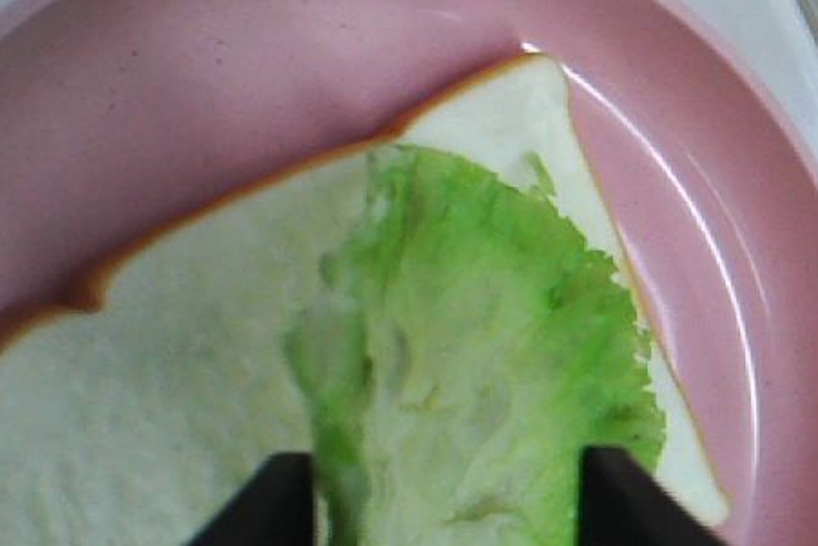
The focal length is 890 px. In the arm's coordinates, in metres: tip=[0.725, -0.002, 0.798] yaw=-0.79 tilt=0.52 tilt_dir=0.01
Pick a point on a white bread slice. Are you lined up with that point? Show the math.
White bread slice: pixel (140, 409)
Going straight down, the gripper lands at: (356, 457)
Gap right in the image ≈ -0.035 m
Gap up in the image ≈ 0.010 m
Image right, in the arm's axes = (cos(yaw), sin(yaw)) = (cos(-0.79), sin(-0.79)) = (0.704, -0.710)
Image up, in the arm's axes = (-sin(yaw), cos(yaw)) = (0.710, 0.704)
Move = gap right × image right + gap up × image up = -0.035 × (0.704, -0.710) + 0.010 × (0.710, 0.704) = (-0.018, 0.032) m
Goal = tip + move = (0.725, -0.002) + (-0.018, 0.032) = (0.707, 0.030) m
Length of the move = √((-0.018)² + 0.032²) = 0.037 m
Lined up (within 0.02 m)? 0.037 ≥ 0.02, so no
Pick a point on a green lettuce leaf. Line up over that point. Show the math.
Green lettuce leaf: pixel (465, 429)
Going straight down, the gripper lands at: (356, 457)
Gap right in the image ≈ 0.021 m
Gap up in the image ≈ 0.003 m
Image right, in the arm's axes = (cos(yaw), sin(yaw)) = (cos(-0.79), sin(-0.79)) = (0.704, -0.710)
Image up, in the arm's axes = (-sin(yaw), cos(yaw)) = (0.710, 0.704)
Move = gap right × image right + gap up × image up = 0.021 × (0.704, -0.710) + 0.003 × (0.710, 0.704) = (0.017, -0.013) m
Goal = tip + move = (0.725, -0.002) + (0.017, -0.013) = (0.742, -0.015) m
Length of the move = √(0.017² + (-0.013)²) = 0.021 m
Lined up already (within 0.02 m)? 0.021 ≥ 0.02, so no
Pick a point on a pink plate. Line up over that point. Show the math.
Pink plate: pixel (231, 64)
Going straight down, the gripper lands at: (356, 457)
Gap right in the image ≈ -0.019 m
Gap up in the image ≈ 0.072 m
Image right, in the arm's axes = (cos(yaw), sin(yaw)) = (cos(-0.79), sin(-0.79)) = (0.704, -0.710)
Image up, in the arm's axes = (-sin(yaw), cos(yaw)) = (0.710, 0.704)
Move = gap right × image right + gap up × image up = -0.019 × (0.704, -0.710) + 0.072 × (0.710, 0.704) = (0.038, 0.064) m
Goal = tip + move = (0.725, -0.002) + (0.038, 0.064) = (0.763, 0.062) m
Length of the move = √(0.038² + 0.064²) = 0.074 m
Lined up already (within 0.02 m)? 0.074 ≥ 0.02, so no
